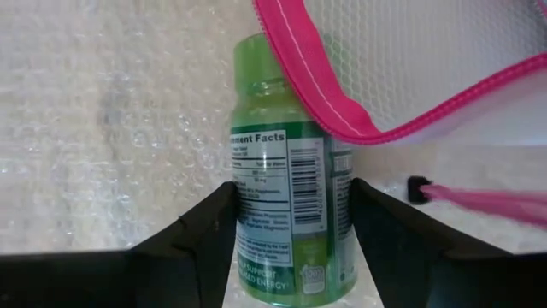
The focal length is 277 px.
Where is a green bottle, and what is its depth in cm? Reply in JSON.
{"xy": [290, 197], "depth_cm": 9.1}
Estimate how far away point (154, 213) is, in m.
0.140
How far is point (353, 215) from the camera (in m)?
0.099
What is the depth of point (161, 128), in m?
0.137
